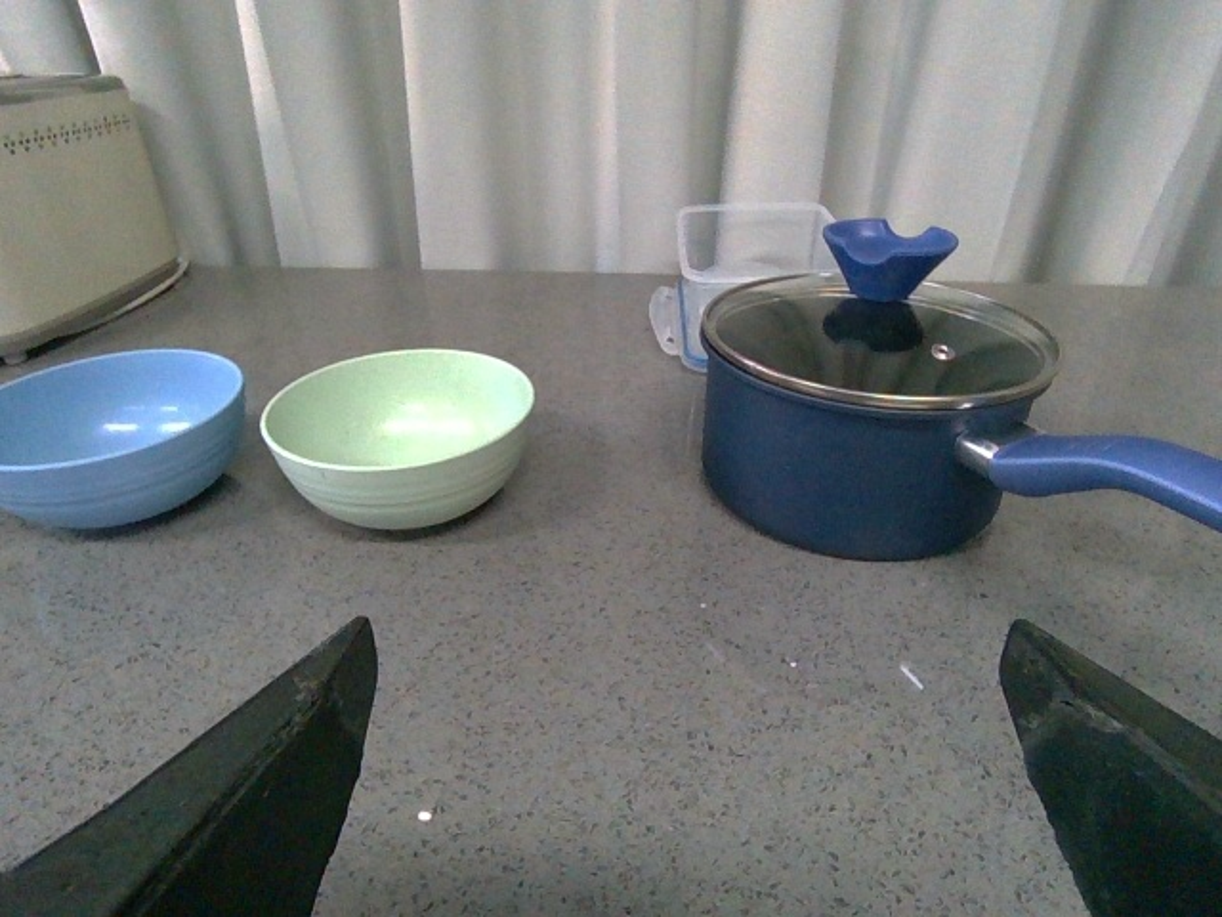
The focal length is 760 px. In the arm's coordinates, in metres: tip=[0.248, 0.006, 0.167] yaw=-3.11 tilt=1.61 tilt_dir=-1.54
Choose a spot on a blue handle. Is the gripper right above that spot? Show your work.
Blue handle: pixel (1033, 467)
Going straight down, the gripper lands: below the image
Error right in the image ≈ 0.153 m
Error up in the image ≈ 0.182 m
Image right, in the arm's axes = (cos(yaw), sin(yaw)) = (cos(-3.11), sin(-3.11)) = (-1.000, -0.032)
Image up, in the arm's axes = (-sin(yaw), cos(yaw)) = (0.032, -1.000)
Move = error right * image right + error up * image up = 0.153 * (-1.000, -0.032) + 0.182 * (0.032, -1.000) = (-0.147, -0.187) m
Goal = tip + move = (0.248, 0.006) + (-0.147, -0.187) = (0.101, -0.181) m
Length of the move = sqrt((-0.147)^2 + (-0.187)^2) = 0.238 m
Lined up (within 0.02 m)? 0.238 >= 0.02, so no
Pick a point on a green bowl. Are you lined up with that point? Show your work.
Green bowl: pixel (401, 438)
Going straight down, the gripper lands: below the image
Error right in the image ≈ -0.134 m
Error up in the image ≈ 0.317 m
Image right, in the arm's axes = (cos(yaw), sin(yaw)) = (cos(-3.11), sin(-3.11)) = (-1.000, -0.032)
Image up, in the arm's axes = (-sin(yaw), cos(yaw)) = (0.032, -1.000)
Move = error right * image right + error up * image up = -0.134 * (-1.000, -0.032) + 0.317 * (0.032, -1.000) = (0.144, -0.313) m
Goal = tip + move = (0.248, 0.006) + (0.144, -0.313) = (0.392, -0.307) m
Length of the move = sqrt(0.144^2 + (-0.313)^2) = 0.345 m
Lined up (within 0.02 m)? 0.345 >= 0.02, so no
